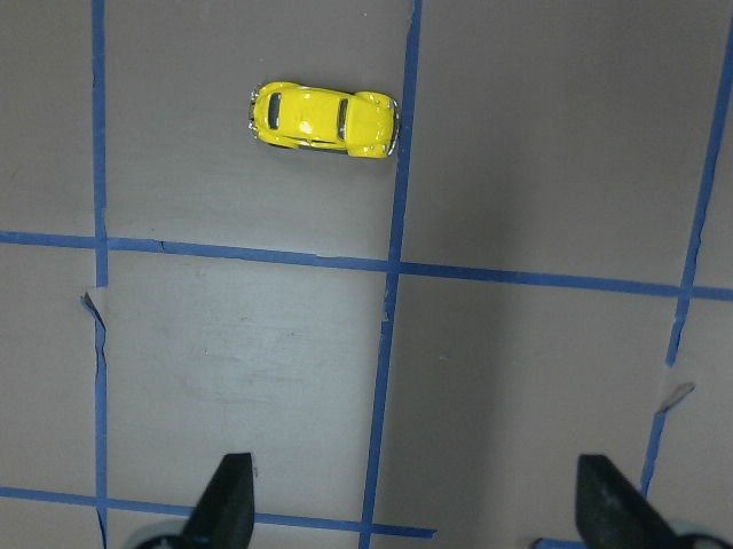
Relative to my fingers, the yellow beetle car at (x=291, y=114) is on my left.
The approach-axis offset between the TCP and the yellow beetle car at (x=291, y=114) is 0.25 metres.
